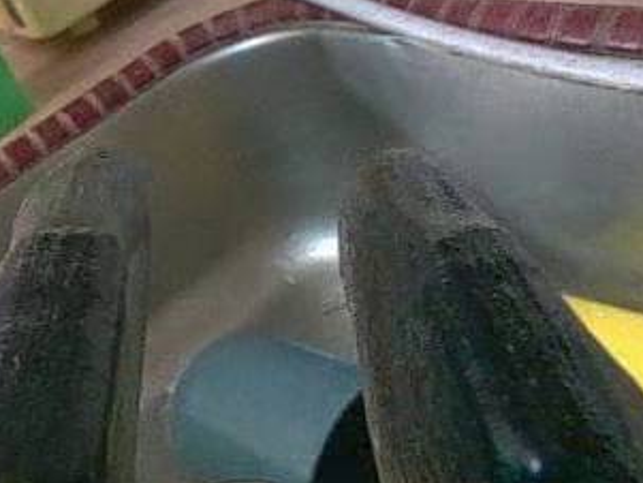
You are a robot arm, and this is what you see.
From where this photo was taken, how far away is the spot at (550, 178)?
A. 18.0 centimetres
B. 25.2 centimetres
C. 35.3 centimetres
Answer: C.
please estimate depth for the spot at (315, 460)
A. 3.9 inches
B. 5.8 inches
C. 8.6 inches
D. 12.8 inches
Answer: D.
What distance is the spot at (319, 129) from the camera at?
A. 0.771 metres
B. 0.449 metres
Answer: B.
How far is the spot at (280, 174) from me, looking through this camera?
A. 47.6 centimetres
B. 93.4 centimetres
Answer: A.
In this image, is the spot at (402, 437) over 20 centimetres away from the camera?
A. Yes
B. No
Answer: B.
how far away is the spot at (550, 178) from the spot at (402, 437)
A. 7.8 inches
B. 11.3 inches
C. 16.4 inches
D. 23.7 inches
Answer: B.
